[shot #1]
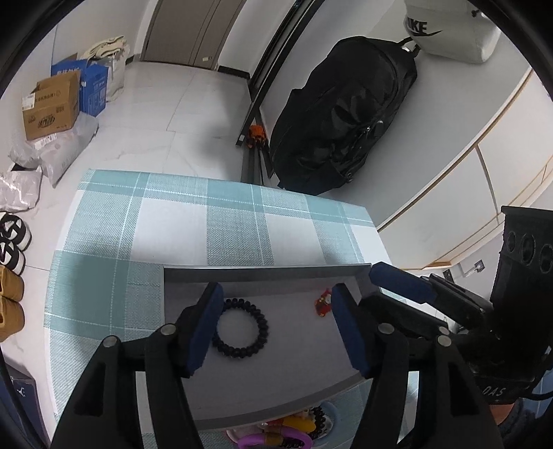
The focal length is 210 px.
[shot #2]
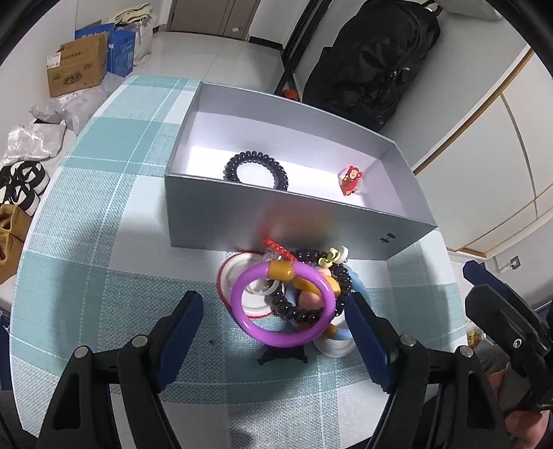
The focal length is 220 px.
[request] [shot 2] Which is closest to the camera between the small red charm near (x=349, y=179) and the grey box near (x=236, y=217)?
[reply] the grey box
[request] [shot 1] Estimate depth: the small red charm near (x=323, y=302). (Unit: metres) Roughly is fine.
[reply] 0.21 m
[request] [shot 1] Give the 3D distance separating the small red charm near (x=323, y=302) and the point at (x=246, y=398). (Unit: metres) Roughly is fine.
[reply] 0.12 m
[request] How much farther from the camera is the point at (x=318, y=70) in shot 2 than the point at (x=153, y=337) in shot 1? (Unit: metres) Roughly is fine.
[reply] 0.44 m
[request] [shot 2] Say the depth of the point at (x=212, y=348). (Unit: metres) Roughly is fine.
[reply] 0.11 m
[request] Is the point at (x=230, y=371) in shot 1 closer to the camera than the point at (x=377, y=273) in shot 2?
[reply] yes
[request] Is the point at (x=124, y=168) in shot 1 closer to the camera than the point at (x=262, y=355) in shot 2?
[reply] no
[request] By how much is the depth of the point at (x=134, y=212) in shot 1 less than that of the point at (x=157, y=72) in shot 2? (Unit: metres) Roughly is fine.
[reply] 0.76 m
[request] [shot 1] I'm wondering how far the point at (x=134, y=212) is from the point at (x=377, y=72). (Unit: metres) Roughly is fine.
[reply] 0.44 m
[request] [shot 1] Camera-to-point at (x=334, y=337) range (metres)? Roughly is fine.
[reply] 0.20 m
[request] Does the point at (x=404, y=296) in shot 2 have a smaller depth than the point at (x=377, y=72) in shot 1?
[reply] yes
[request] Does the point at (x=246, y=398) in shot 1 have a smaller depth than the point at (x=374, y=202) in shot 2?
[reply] yes
